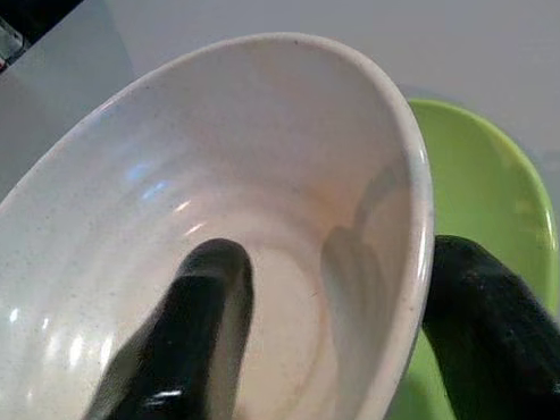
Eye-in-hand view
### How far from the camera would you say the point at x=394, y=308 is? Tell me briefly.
The point at x=394, y=308 appears at a camera distance of 7.0 cm.

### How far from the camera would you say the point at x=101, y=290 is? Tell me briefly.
The point at x=101, y=290 appears at a camera distance of 17.7 cm.

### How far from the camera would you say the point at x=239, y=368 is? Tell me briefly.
The point at x=239, y=368 appears at a camera distance of 8.9 cm.

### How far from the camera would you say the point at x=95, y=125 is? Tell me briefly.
The point at x=95, y=125 appears at a camera distance of 17.0 cm.

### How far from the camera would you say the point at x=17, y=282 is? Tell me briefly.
The point at x=17, y=282 appears at a camera distance of 17.0 cm.

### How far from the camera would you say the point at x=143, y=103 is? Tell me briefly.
The point at x=143, y=103 appears at a camera distance of 16.6 cm.

